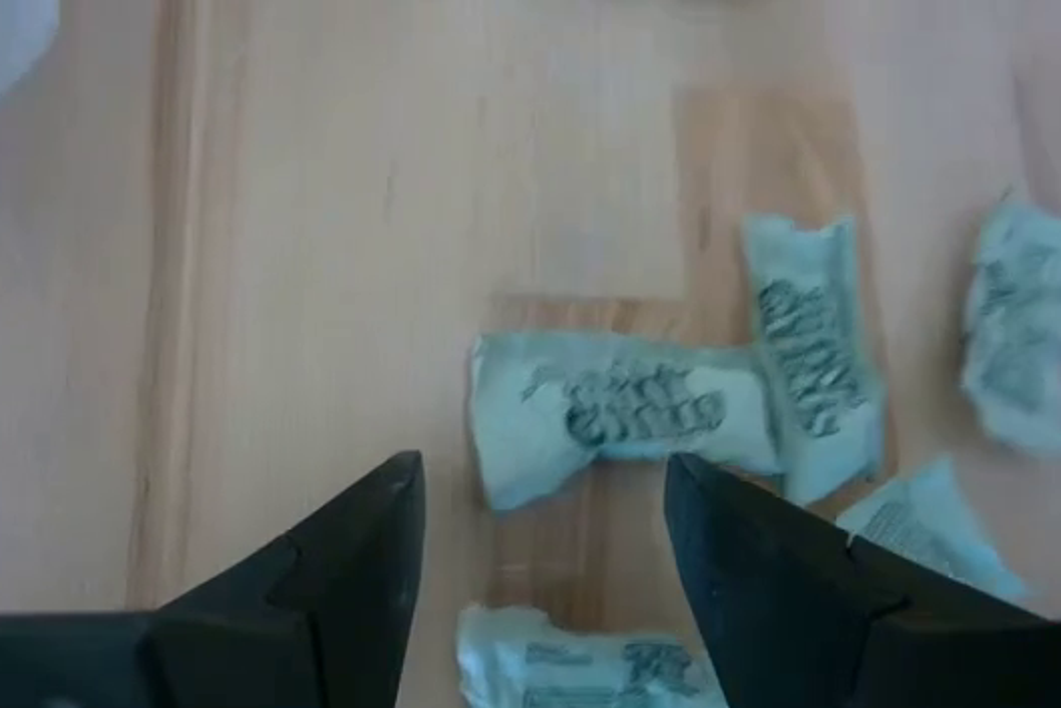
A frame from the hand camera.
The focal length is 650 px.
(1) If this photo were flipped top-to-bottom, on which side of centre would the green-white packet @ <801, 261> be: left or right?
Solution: right
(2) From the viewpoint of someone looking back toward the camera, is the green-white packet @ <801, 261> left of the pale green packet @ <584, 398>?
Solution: yes
